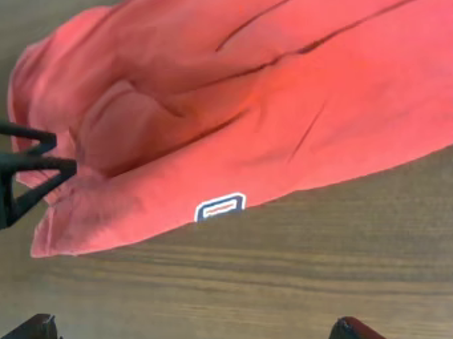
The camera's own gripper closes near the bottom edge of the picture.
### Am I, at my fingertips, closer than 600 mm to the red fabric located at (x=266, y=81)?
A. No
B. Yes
B

